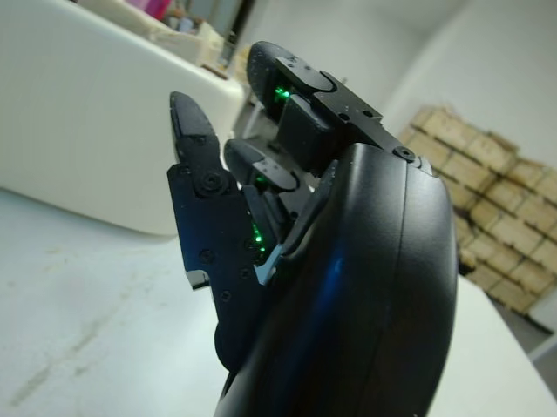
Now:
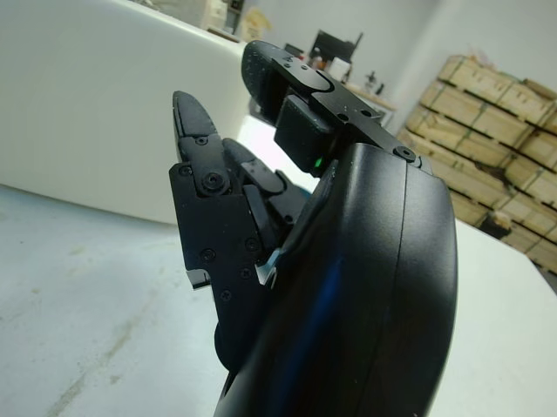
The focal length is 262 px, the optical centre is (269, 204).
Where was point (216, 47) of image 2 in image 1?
[205, 82]
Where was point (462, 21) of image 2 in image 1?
[434, 75]
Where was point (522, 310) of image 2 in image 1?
[473, 339]
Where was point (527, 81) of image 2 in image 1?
[491, 133]
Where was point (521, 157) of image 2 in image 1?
[485, 200]
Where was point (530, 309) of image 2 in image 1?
[481, 339]
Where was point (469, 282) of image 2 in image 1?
hidden
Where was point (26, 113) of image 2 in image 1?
[25, 120]
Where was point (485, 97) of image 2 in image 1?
[453, 144]
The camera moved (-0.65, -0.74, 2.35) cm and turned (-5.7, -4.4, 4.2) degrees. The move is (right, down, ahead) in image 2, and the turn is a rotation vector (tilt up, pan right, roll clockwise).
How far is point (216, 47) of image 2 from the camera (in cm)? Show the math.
Same point in image 1: (205, 82)
Lens distortion: small
With the camera's turn undone = (205, 82) rotated by (5.7, 4.4, -4.2) degrees = (213, 56)
Disparity in y = 56 - 47 = 9 px, too small to triangulate
Estimated depth ~ 16.1 cm
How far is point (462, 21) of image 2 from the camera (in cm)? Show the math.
Same point in image 1: (434, 75)
Lens distortion: small
With the camera's turn undone = (434, 75) rotated by (5.7, 4.4, -4.2) degrees = (463, 18)
Disparity in y = 18 - 21 = -3 px, too small to triangulate
Estimated depth ~ 268.3 cm
